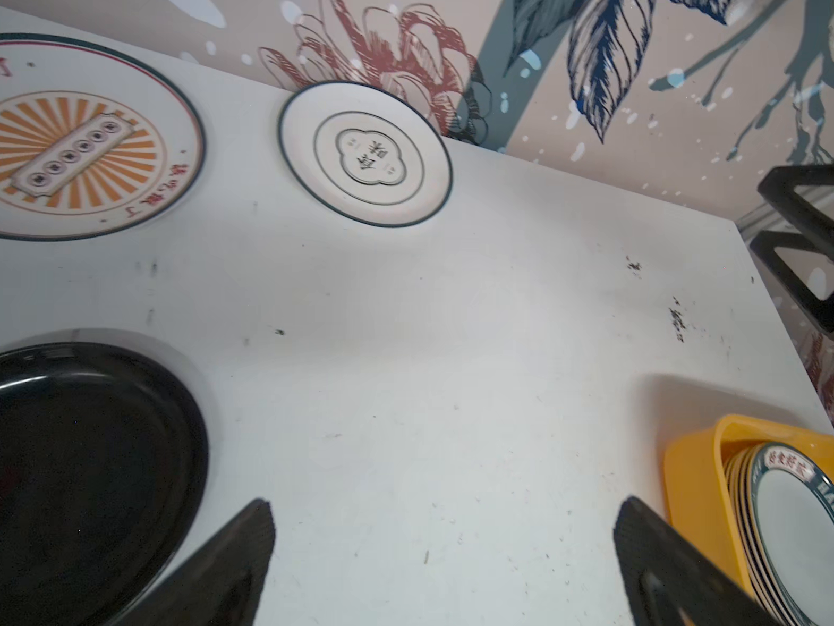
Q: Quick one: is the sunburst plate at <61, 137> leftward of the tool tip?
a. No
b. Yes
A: b. Yes
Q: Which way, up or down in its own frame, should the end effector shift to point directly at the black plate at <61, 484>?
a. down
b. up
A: a. down
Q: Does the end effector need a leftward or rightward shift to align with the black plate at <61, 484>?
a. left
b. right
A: a. left
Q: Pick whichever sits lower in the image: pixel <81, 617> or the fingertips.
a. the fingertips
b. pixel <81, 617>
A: b. pixel <81, 617>
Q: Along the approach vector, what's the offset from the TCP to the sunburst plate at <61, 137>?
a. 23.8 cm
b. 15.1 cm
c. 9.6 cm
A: a. 23.8 cm
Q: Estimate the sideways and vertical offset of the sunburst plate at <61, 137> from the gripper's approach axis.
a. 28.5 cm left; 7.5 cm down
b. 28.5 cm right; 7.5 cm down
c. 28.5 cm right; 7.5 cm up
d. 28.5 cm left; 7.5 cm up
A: d. 28.5 cm left; 7.5 cm up
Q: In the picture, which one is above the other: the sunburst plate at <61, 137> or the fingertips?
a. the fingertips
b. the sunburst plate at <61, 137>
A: b. the sunburst plate at <61, 137>
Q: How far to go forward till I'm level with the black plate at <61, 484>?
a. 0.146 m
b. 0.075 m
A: b. 0.075 m
